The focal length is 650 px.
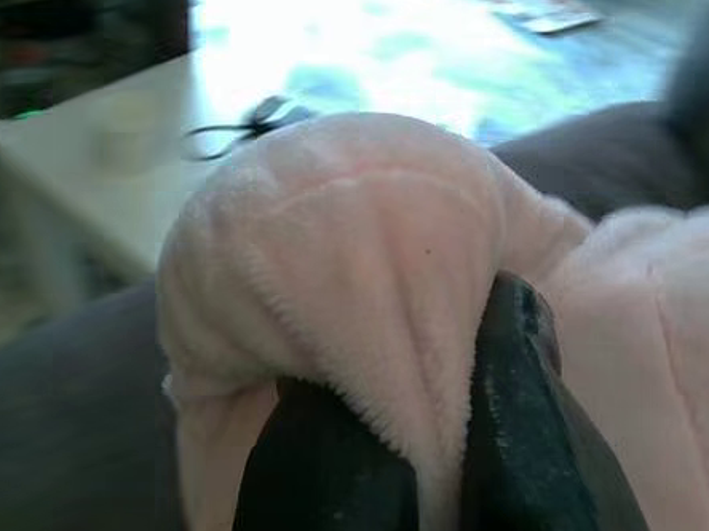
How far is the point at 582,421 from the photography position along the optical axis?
0.063 metres

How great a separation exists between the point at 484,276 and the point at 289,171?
2.5 cm

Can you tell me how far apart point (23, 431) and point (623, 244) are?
234 millimetres

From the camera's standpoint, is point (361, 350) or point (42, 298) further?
point (42, 298)

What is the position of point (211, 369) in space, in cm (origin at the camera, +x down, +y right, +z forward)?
(1.3, -1.8, 8.3)

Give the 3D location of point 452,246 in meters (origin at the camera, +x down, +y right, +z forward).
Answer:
(-0.002, 0.011, 0.070)

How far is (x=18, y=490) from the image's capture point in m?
0.238

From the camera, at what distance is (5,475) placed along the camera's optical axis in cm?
24.1

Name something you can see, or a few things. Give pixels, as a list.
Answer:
- white desk (88,157)

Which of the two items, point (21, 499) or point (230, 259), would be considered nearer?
point (230, 259)

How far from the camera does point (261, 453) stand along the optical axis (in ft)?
0.207

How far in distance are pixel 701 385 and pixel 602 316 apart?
17 mm

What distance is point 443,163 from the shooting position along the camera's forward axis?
0.076 m

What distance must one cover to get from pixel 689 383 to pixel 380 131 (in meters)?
0.062

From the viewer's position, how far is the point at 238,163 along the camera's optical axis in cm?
7.7

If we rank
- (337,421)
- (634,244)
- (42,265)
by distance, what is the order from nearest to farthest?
1. (337,421)
2. (634,244)
3. (42,265)

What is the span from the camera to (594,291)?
0.107m

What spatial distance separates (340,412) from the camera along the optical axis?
0.204 ft
